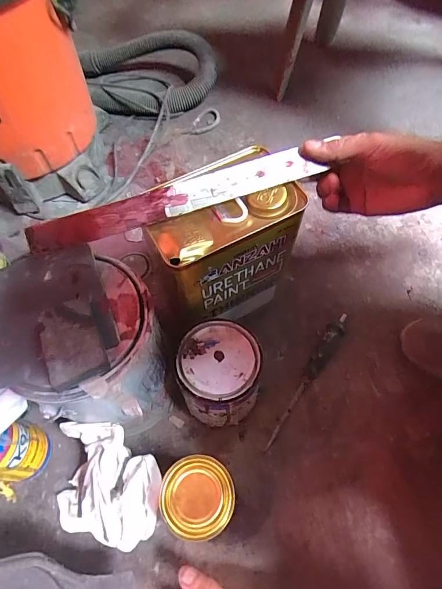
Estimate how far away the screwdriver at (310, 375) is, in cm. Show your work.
Edge pixels: (332, 323), (267, 451)
Real size across the line of sight ~ 21.0 cm
Apparent size = sqrt((332 - 267)**2 + (451 - 323)**2) = 144 px
Focal length ~ 360 px
Distance = focal length * real size / apparent size = 360 * 21.0 / 144 = 52.5 cm
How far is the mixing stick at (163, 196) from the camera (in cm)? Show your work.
Edge pixels: (27, 242), (308, 160)
Real size across the line of sight ~ 29.3 cm
Apparent size = sqrt((308 - 27)**2 + (242 - 160)**2) = 293 px
Distance = focal length * real size / apparent size = 360 * 29.3 / 293 = 36.0 cm
